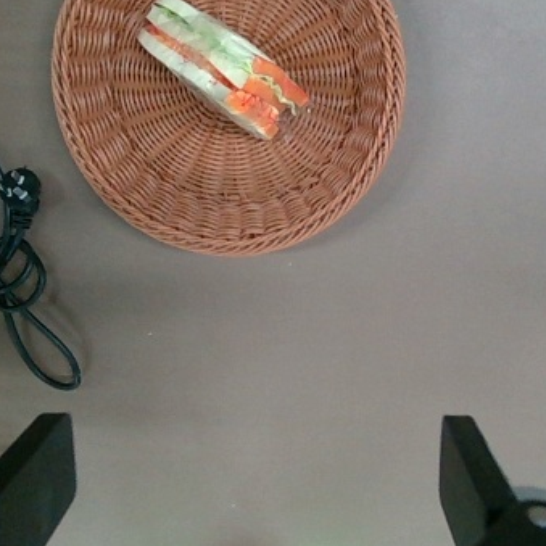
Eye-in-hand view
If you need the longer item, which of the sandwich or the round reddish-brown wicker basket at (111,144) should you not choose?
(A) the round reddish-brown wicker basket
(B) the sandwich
(B)
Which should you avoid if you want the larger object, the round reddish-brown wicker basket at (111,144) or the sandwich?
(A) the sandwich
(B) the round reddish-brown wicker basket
(A)
